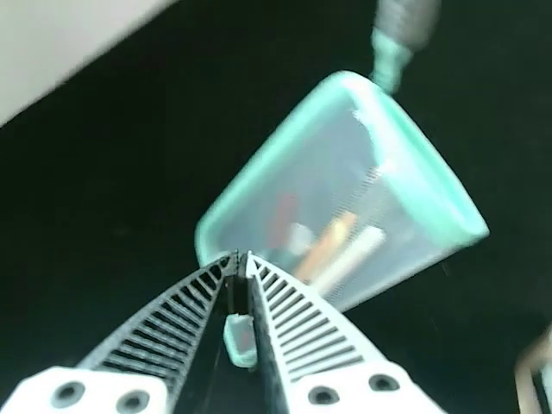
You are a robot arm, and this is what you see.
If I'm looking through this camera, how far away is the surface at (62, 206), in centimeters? The camera is 37.2 centimeters from the surface at (62, 206).
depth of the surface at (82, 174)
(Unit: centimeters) Approximately 37.8 centimeters.
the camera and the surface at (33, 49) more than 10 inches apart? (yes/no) Yes
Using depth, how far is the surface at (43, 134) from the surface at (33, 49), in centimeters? My estimate is 10.0 centimeters.
